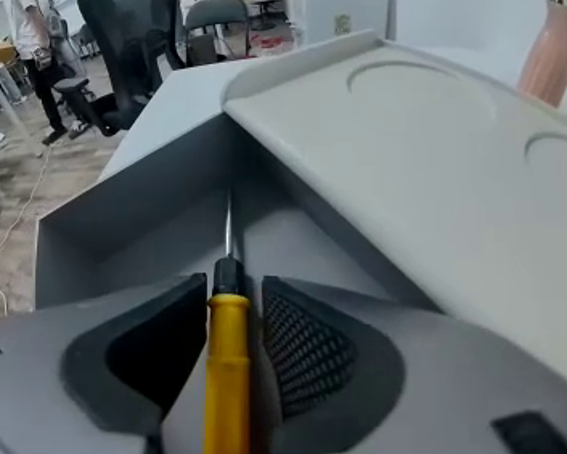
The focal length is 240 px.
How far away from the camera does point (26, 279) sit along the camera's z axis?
3.055ft

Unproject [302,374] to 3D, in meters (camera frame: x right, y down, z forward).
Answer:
(0.008, 0.054, 0.087)

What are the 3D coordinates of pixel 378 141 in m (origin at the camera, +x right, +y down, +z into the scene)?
(0.041, -0.034, 0.096)

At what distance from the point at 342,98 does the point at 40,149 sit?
2883 mm

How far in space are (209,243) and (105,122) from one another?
1214 mm

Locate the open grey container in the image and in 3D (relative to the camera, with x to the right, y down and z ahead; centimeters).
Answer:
(119, 225), at (-10.1, 0.3, 13.2)

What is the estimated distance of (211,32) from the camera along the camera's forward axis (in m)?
1.14

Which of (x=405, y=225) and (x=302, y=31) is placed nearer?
(x=405, y=225)

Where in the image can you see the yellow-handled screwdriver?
[225, 400]

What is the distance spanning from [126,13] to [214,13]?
823 mm

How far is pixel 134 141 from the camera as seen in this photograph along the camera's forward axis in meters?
0.23

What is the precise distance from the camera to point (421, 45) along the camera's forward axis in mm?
532

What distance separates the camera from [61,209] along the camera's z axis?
0.329ft

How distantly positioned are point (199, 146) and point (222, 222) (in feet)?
0.17

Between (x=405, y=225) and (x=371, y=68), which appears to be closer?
(x=405, y=225)

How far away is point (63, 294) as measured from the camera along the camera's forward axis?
0.10 meters

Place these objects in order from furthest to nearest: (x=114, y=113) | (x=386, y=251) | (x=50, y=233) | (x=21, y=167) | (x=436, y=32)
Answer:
1. (x=21, y=167)
2. (x=114, y=113)
3. (x=436, y=32)
4. (x=50, y=233)
5. (x=386, y=251)

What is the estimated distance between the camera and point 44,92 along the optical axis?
4.588 feet

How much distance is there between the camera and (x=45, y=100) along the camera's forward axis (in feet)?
4.78
